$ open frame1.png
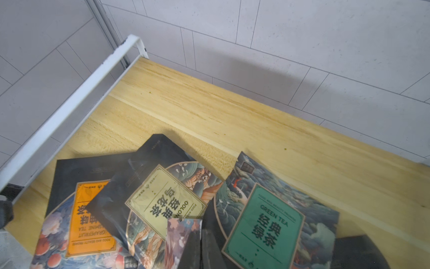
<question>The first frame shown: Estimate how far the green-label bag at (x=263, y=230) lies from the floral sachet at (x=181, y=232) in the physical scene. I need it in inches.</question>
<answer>About 2 inches.</answer>
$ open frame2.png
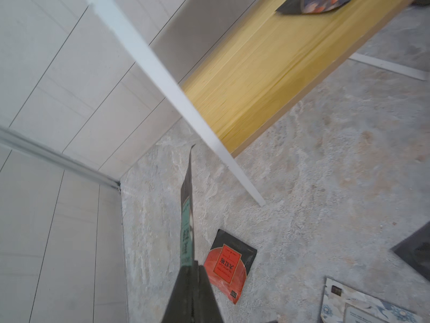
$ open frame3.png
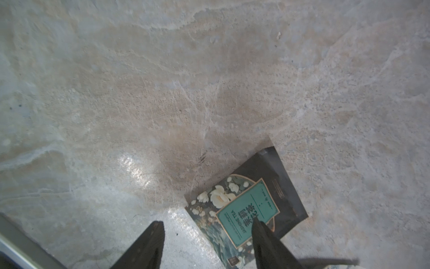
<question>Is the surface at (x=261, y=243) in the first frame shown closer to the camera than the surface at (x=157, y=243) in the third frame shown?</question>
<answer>No.</answer>
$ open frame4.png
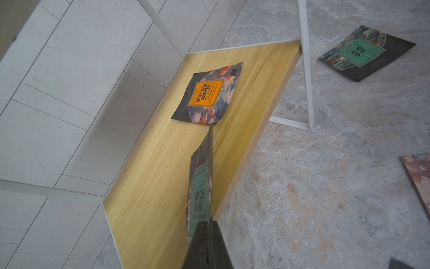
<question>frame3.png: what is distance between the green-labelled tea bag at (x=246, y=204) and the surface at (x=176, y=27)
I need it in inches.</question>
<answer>About 6 inches.</answer>
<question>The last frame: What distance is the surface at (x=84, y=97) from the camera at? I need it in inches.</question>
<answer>About 15 inches.</answer>
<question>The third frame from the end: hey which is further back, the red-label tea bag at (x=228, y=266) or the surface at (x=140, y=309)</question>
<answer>The surface at (x=140, y=309).</answer>
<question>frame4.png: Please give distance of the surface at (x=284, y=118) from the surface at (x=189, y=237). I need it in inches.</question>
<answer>About 10 inches.</answer>
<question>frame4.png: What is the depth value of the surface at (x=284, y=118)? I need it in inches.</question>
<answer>About 12 inches.</answer>
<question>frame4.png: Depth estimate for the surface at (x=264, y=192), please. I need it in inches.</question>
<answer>About 10 inches.</answer>
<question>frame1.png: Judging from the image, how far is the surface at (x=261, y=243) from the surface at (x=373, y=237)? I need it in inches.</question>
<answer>About 3 inches.</answer>
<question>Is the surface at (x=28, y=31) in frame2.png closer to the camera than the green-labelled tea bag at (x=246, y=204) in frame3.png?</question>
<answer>No.</answer>
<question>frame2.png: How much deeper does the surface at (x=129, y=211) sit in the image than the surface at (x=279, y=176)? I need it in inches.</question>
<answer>About 7 inches.</answer>
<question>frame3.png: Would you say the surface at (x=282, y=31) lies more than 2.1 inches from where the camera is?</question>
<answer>Yes.</answer>
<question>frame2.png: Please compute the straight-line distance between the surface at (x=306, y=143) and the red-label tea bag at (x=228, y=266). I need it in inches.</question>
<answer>About 10 inches.</answer>
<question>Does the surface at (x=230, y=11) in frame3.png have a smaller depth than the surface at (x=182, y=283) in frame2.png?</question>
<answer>No.</answer>
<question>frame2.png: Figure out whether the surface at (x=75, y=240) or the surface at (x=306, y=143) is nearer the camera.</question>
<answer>The surface at (x=306, y=143).</answer>
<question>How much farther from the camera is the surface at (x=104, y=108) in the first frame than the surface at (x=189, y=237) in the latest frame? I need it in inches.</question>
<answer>2 inches.</answer>
